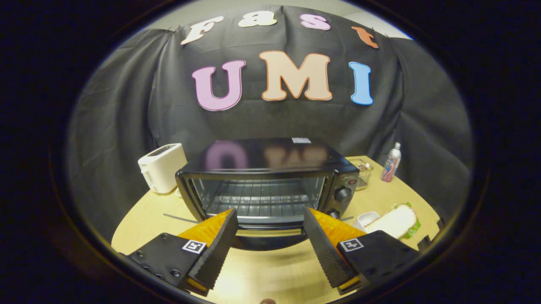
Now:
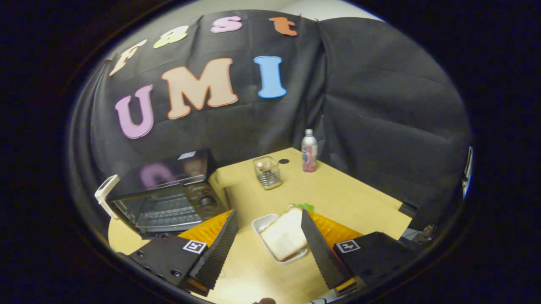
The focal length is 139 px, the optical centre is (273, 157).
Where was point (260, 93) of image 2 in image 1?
[352, 97]
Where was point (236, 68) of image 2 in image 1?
[332, 67]
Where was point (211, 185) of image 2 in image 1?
[355, 177]
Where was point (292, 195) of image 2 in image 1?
[375, 199]
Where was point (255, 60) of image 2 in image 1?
[349, 64]
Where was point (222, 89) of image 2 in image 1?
[319, 84]
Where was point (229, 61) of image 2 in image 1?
[327, 58]
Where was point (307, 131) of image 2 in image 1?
[397, 144]
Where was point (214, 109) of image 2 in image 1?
[308, 102]
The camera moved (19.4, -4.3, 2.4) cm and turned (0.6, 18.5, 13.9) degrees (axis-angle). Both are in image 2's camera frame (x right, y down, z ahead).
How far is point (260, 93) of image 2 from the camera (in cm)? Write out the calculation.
Same point in image 1: (352, 97)
Lens distortion: too large to triangulate
Depth by eye ≈ 67.2 cm
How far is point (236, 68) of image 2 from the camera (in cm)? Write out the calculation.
Same point in image 1: (332, 67)
Lens distortion: too large to triangulate
Depth by eye ≈ 55.5 cm
